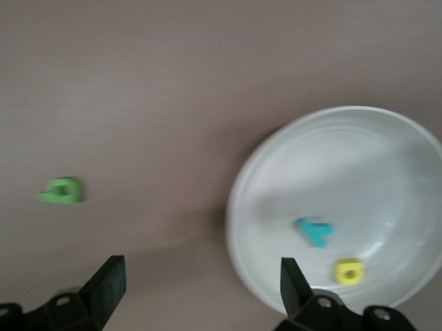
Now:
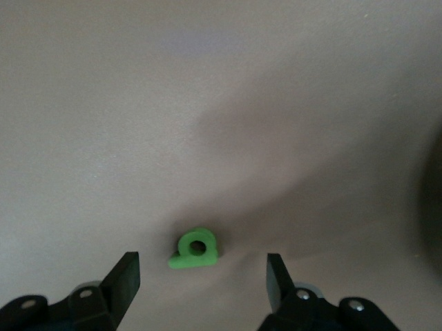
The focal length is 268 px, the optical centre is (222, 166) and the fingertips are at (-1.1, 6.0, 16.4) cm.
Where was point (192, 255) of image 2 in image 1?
[57, 194]
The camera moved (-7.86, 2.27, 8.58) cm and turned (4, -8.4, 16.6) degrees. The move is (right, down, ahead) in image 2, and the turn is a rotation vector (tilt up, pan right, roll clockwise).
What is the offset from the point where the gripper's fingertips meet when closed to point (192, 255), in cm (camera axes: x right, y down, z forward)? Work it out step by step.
Match in image 1: (57, 194)
Lens distortion: small
Corrected for the turn = (57, 194) rotated by (-4, 8.4, -16.6) degrees = (121, 248)
Parallax in x = 121 - 192 = -71 px
Pixels from centre = 121 - 222 = -101 px
Depth = (focal length * move right - pixels from centre * move ahead) / parallax = (268 * (-7.86) - (-101) * 8.58) / (-71) = (-2106.48 - (-866.58)) / (-71) = -1239.9 / (-71) = 17.5 cm
Right of the camera = (x - centre x) * depth / focal length = (192 - 222) * 17.5 / 268 = -2.0 cm
Down from the camera = (y - centre y) * depth / focal length = (255 - 166) * 17.5 / 268 = 5.8 cm
From the fingertips = (right, down, depth) - fingertips = (-2.0, 5.8, 17.5) - (-1.1, 6.0, 16.4) = (-0.9, -0.2, 1.1) cm
Between the fingers? maybe
